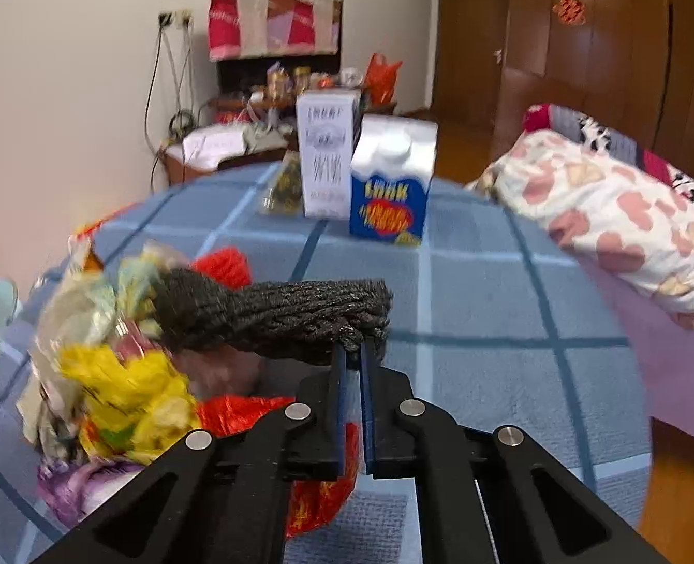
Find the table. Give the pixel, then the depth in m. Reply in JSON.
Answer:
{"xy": [482, 302], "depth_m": 0.242}

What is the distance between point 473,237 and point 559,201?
15.88 inches

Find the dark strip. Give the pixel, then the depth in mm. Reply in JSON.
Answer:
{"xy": [280, 317], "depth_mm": 126}

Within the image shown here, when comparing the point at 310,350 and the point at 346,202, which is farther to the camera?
the point at 346,202

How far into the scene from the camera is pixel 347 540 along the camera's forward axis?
120 millimetres

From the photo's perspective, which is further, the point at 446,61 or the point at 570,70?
the point at 446,61

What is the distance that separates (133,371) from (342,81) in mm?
1811

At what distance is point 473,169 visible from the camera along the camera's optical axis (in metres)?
2.221

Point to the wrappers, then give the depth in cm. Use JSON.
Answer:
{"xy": [114, 385], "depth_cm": 7.9}

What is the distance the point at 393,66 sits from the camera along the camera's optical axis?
5.309 feet

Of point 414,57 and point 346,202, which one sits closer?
point 346,202

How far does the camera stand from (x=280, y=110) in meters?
1.248

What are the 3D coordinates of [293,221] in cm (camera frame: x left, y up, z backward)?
(5.8, 6.5, -33.6)

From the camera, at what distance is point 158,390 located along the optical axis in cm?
9.1

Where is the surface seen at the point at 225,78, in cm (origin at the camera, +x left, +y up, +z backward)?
(57.3, 94.9, -120.4)

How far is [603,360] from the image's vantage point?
0.182 metres

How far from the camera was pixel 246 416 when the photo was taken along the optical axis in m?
0.110

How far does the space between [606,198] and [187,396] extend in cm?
76.4

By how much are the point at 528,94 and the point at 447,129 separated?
1.021m

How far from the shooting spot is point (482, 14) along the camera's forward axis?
93.66 inches
